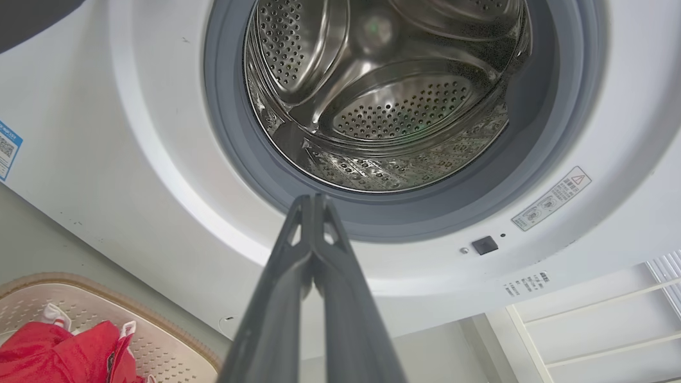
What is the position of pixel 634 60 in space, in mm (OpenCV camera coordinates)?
(230, -103, 252)

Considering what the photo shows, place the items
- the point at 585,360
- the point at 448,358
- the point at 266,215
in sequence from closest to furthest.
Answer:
the point at 266,215
the point at 448,358
the point at 585,360

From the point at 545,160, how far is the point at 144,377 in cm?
54.2

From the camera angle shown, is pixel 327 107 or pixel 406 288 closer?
pixel 406 288

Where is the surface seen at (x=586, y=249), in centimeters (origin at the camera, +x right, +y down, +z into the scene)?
(25.8, 6.2, 34.6)

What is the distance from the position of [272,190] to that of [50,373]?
27.6 cm

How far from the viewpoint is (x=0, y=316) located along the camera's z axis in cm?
27.8

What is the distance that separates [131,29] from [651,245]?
552mm

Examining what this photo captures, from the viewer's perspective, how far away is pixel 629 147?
0.956ft

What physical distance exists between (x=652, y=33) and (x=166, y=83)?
41.3 cm

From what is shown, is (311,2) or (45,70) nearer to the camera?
(45,70)

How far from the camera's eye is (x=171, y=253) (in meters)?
0.426

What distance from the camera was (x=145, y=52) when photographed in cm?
28.5

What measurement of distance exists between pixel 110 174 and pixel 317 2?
466 mm

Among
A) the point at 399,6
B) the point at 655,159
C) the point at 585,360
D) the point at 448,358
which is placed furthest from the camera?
the point at 585,360

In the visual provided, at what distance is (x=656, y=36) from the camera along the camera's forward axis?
0.785 feet

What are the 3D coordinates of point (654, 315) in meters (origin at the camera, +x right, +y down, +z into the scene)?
(1.614, 0.638, 1.669)

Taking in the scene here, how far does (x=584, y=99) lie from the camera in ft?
0.888

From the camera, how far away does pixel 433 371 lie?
3.719ft

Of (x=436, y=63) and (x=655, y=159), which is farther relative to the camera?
(x=436, y=63)

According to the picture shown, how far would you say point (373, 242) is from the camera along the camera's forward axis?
39.9cm

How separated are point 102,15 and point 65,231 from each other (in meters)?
0.357

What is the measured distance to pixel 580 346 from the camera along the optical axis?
1781mm
